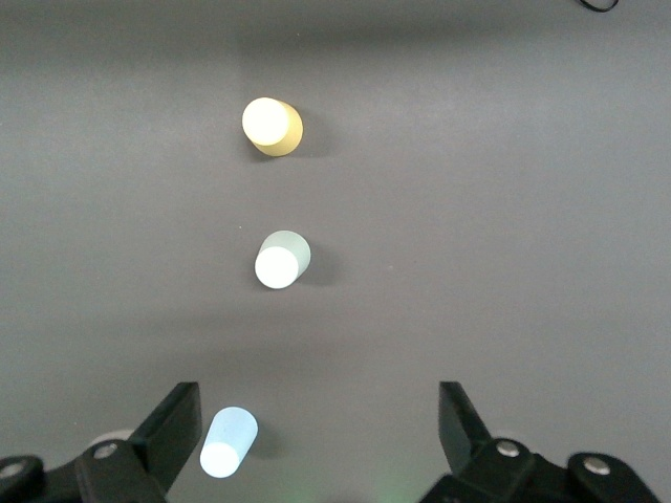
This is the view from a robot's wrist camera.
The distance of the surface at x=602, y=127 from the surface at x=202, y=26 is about 0.57m.
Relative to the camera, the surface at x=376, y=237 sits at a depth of 0.60m.
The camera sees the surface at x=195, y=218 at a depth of 0.60m.
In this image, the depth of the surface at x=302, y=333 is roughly 0.63m.
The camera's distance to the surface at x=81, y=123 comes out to 0.58m.
